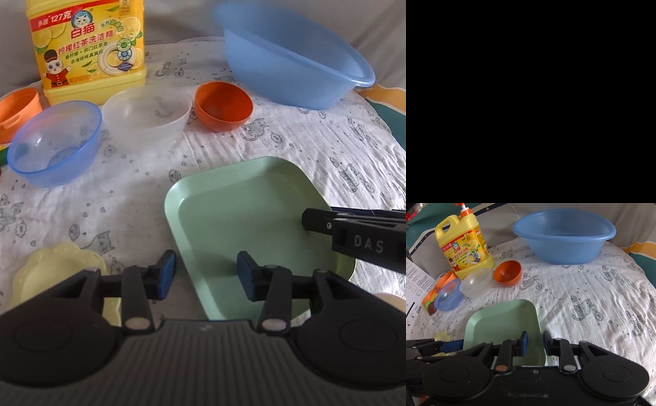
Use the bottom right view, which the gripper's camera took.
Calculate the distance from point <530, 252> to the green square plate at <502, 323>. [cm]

approximately 25.8cm

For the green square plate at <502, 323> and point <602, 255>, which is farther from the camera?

point <602, 255>

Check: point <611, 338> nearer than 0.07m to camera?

no

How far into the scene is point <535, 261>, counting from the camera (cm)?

approximately 29.6cm

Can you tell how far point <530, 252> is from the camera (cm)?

approximately 34.3cm

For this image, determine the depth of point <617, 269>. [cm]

approximately 22.9cm

